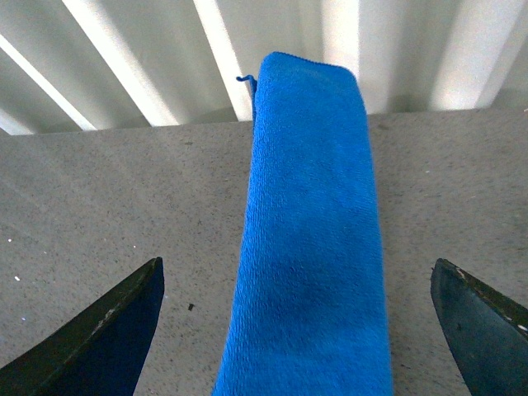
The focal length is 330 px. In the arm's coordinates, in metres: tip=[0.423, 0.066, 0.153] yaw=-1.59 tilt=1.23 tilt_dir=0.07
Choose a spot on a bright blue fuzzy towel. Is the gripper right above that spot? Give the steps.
Bright blue fuzzy towel: at (308, 334)
Going straight down, the gripper lands at: (320, 366)
Gap right in the picture ≈ -0.005 m
Gap up in the picture ≈ 0.017 m
Picture right, in the arm's axes = (cos(yaw), sin(yaw)) = (cos(-1.59), sin(-1.59)) = (-0.019, -1.000)
Picture up, in the arm's axes = (-sin(yaw), cos(yaw)) = (1.000, -0.019)
Move = gap right · picture right + gap up · picture up = -0.005 · (-0.019, -1.000) + 0.017 · (1.000, -0.019) = (0.017, 0.005) m
Target = tip + move = (0.423, 0.066) + (0.017, 0.005) = (0.440, 0.071) m
Distance to move = √(0.017² + 0.005²) = 0.018 m
Lined up (within 0.02 m)? 0.018 < 0.02, so yes
